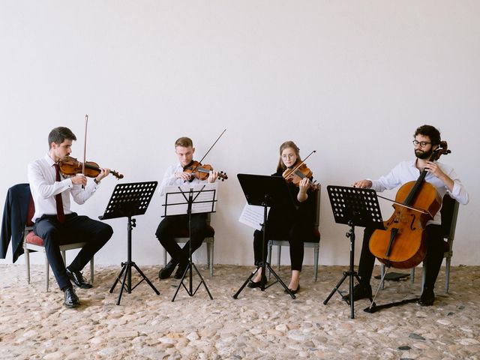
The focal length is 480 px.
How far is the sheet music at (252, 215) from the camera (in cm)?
402.0
